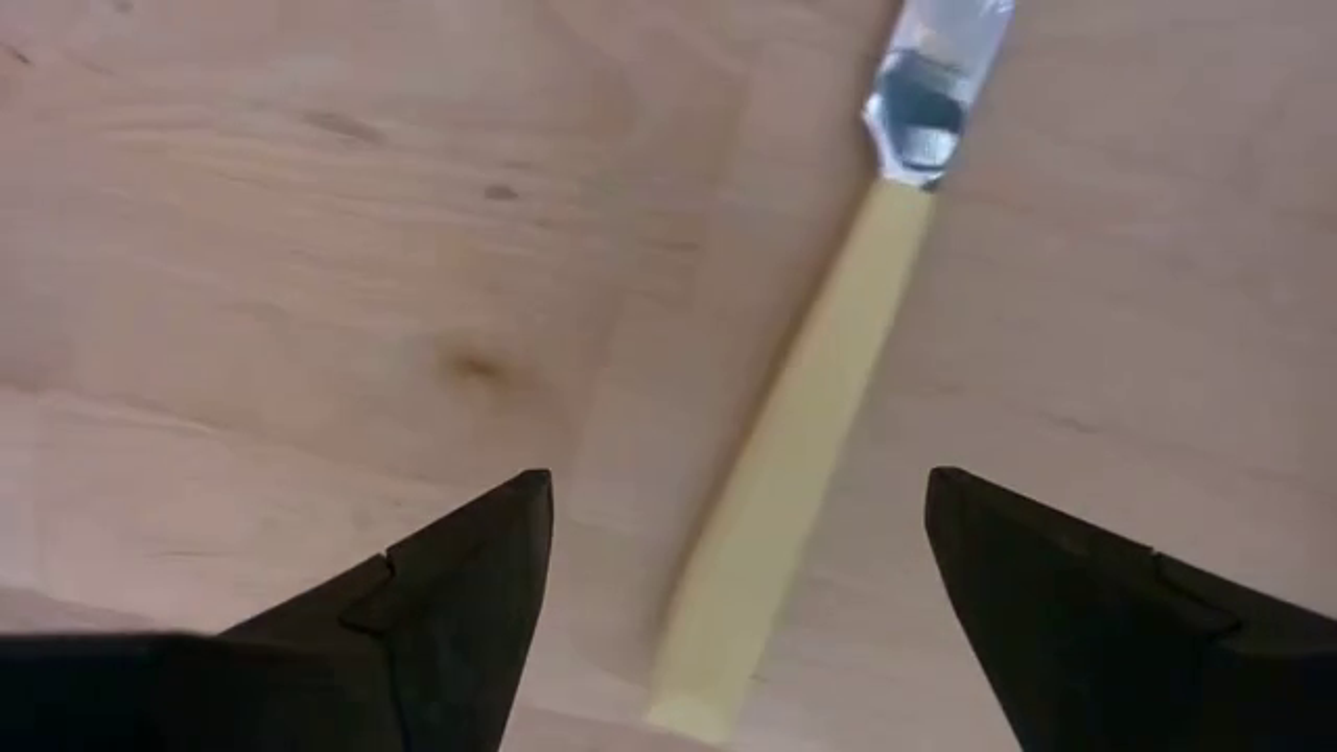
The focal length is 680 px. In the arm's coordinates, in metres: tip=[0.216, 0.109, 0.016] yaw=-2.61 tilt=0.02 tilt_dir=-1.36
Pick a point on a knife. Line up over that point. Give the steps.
Knife: pixel (805, 427)
Where the gripper would land: (725, 431)
Gap right in the picture ≈ 0.016 m
Gap up in the picture ≈ 0.001 m
Picture right, in the arm's axes = (cos(yaw), sin(yaw)) = (cos(-2.61), sin(-2.61)) = (-0.862, -0.507)
Picture up, in the arm's axes = (-sin(yaw), cos(yaw)) = (0.507, -0.862)
Move = gap right × picture right + gap up × picture up = 0.016 × (-0.862, -0.507) + 0.001 × (0.507, -0.862) = (-0.013, -0.009) m
New position = tip + move = (0.216, 0.109) + (-0.013, -0.009) = (0.203, 0.100) m
Length of the move = √((-0.013)² + (-0.009)²) = 0.016 m
Lined up to begin with (within 0.02 m)? 0.016 < 0.02, so yes
